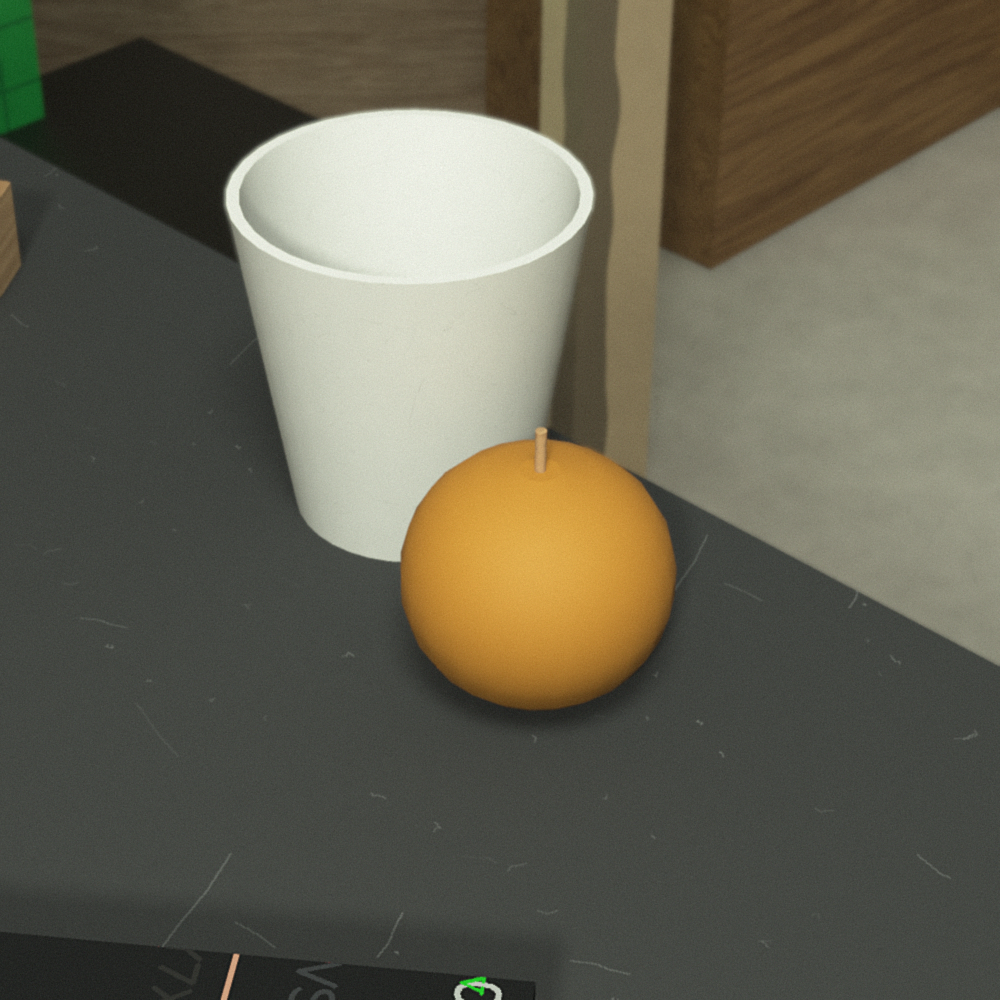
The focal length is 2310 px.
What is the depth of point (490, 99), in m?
2.581
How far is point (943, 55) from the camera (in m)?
2.625
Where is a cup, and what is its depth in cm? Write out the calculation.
Position in the image: (405, 344)
Opposite edges: (264, 364), (574, 290)
Apparent size = √((574 − 264)² + (364 − 290)²) = 319 px
Real size ≈ 7.5 cm
Distance = focal length × real size / apparent size = 2310 × 7.5 / 319 = 54.3 cm
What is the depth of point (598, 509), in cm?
49.0
